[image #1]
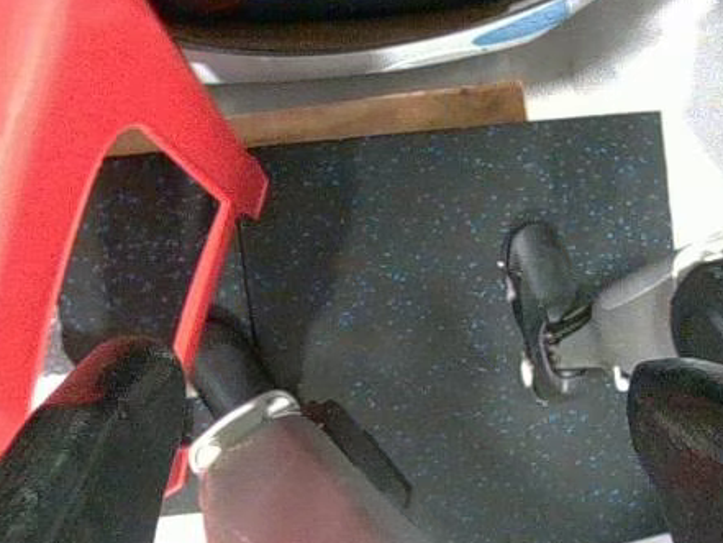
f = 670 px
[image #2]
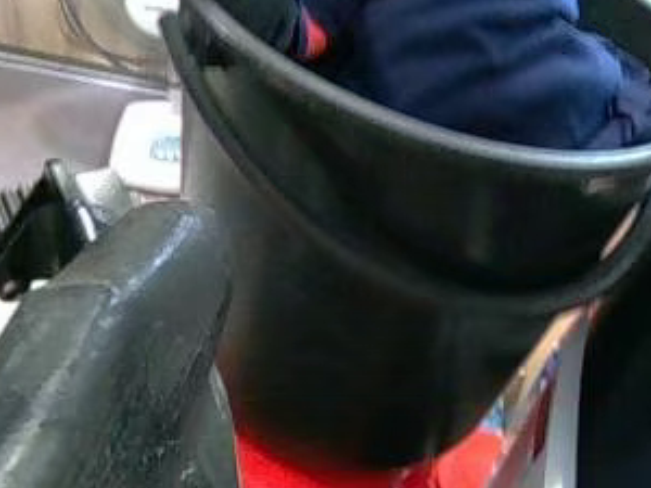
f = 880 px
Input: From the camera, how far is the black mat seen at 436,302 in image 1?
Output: approx. 70.0 cm
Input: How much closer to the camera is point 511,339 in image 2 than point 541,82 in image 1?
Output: 51.1 cm
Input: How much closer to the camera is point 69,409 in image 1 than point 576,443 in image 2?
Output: 33.4 cm
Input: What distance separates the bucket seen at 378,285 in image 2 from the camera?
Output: approx. 39.6 cm
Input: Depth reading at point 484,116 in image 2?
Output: approx. 41.8 cm
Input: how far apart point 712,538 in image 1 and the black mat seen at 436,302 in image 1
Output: approx. 62.2 cm
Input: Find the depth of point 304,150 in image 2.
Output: approx. 38.0 cm
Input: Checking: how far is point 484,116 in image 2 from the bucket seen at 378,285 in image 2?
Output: approx. 9.9 cm
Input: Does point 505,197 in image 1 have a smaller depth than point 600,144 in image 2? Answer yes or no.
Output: no
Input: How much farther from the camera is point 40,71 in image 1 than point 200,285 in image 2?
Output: 12.7 cm
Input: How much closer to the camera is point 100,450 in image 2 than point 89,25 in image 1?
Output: 17.5 cm
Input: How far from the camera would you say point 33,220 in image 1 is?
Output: approx. 23.0 cm
